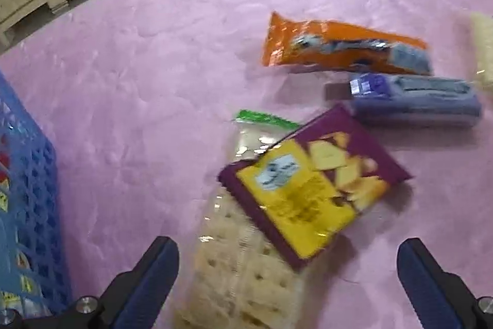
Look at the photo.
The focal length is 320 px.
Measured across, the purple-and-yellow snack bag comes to 5.0 centimeters.
